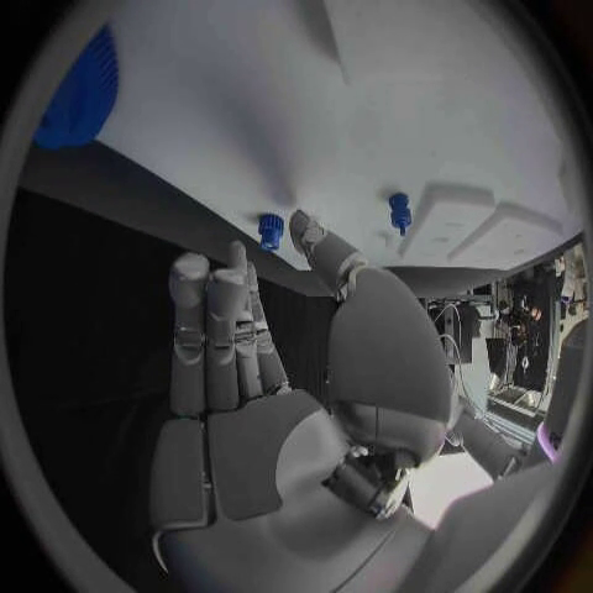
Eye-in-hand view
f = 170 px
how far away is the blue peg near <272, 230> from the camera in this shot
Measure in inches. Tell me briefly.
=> 5.2 inches from the camera.
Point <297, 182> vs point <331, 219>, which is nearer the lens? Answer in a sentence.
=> Point <297, 182> is closer to the camera.
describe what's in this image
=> A grey robotic hand is held by a white surface with a few blue gear-like parts on it, with cluttered equipment in the background on the right.
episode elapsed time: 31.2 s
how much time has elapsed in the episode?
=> 31.2 s
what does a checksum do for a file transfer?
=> It lets you check whether the data got corrupted or changed along the way.
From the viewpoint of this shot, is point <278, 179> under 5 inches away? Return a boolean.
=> true
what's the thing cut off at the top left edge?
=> a blue ridged, gear-like part
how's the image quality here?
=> a bit soft, with fisheye distortion and dark corners
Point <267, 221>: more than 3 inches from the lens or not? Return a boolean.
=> true
